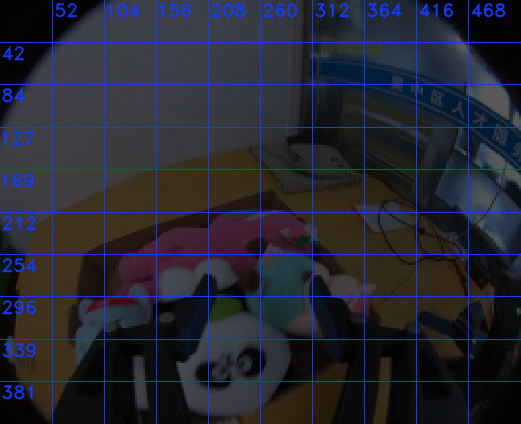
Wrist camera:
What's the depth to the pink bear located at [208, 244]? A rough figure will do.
289 mm
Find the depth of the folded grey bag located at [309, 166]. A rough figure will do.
603 mm
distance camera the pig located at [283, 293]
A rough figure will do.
210 mm
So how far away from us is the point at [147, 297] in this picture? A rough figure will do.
251 mm
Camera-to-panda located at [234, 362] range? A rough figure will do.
162 mm
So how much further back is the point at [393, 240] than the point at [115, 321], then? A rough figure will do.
257 mm
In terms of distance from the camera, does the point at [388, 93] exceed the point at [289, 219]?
Yes
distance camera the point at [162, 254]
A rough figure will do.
264 mm
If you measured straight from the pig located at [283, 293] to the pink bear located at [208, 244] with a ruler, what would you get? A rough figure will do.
138 mm
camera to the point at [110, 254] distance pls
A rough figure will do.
324 mm
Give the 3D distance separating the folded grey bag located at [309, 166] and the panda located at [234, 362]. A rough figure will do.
574 mm
